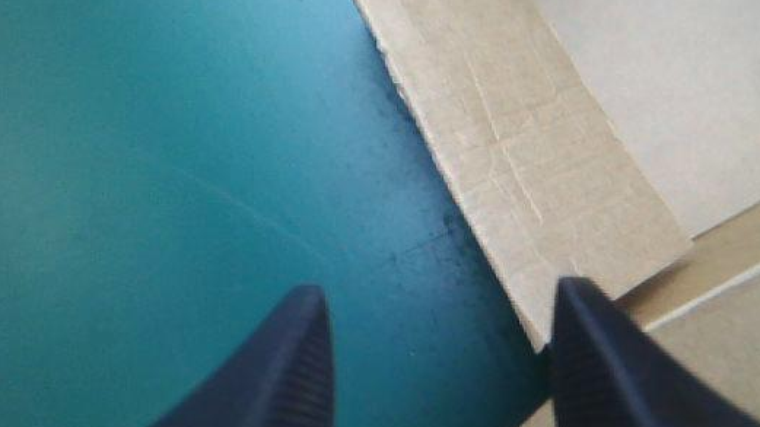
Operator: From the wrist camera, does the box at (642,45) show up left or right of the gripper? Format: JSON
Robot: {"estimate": "right"}
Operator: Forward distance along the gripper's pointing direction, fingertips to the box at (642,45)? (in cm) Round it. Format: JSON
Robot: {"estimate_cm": 23}
